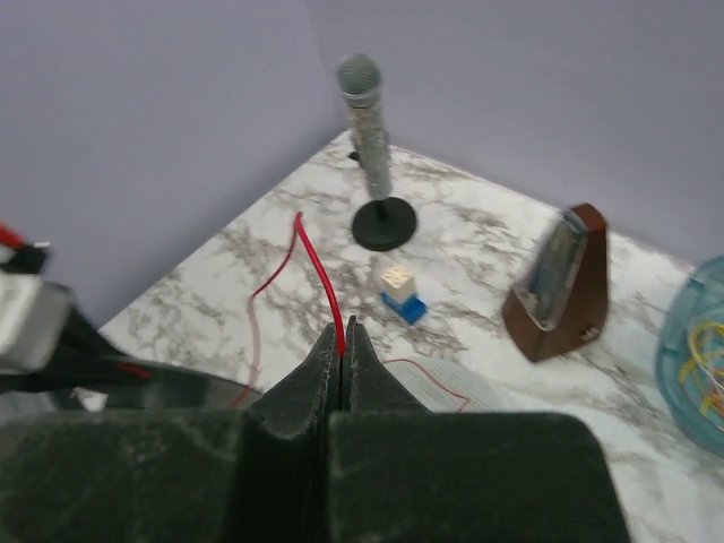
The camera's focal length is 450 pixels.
Prompt: I need the depth offset of pixel column 601, row 114 relative to the blue basket near column 690, row 385, please. Report lengths in cm. Answer in JSON.
Response: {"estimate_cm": 11.1}

Prompt: Check if pixel column 556, row 351 is closer to camera than pixel column 484, row 234. Answer in JSON.
Response: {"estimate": true}

Prompt: In this picture, how far from the camera is pixel column 686, row 33, in cm? Answer in JSON.
Response: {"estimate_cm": 44.2}

Prompt: how far apart the blue basket near column 690, row 385 and pixel column 36, row 96
Report lengths in cm. Answer in JSON.
Response: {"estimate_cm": 85.7}

Prompt: Give an estimate of the distance between pixel column 601, row 114 and pixel column 183, row 104. Report lengths in cm. Answer in JSON.
Response: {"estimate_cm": 62.8}

Prompt: Estimate depth: pixel column 272, row 343. Report lengths in cm. Answer in JSON.
Response: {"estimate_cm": 66.5}

Prompt: Could you estimate how far pixel column 36, row 96 is from the camera, in cm? Answer in JSON.
Response: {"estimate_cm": 58.3}

